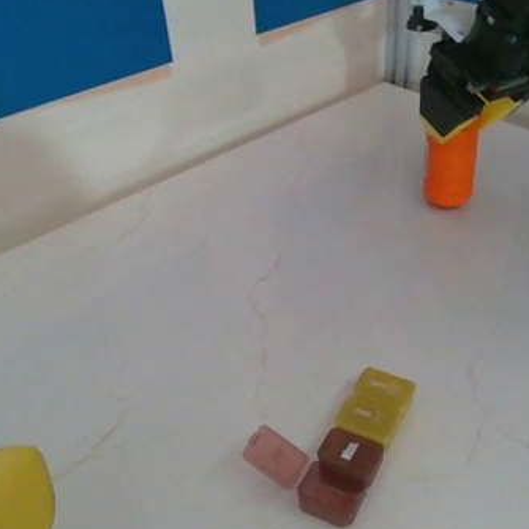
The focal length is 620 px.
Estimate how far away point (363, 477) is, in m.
0.391
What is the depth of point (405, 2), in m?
0.923
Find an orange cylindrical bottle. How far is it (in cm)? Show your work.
Pixel: (450, 176)
Edge pixels: (426, 162), (475, 166)
Span in pixels = sqrt((475 - 426)^2 + (166 - 162)^2) = 49 px
Real span ≈ 5.0 cm
Distance = focal length * real span / span in pixels = 620 * 5.0 / 49 = 63.3 cm
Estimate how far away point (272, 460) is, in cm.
39.2
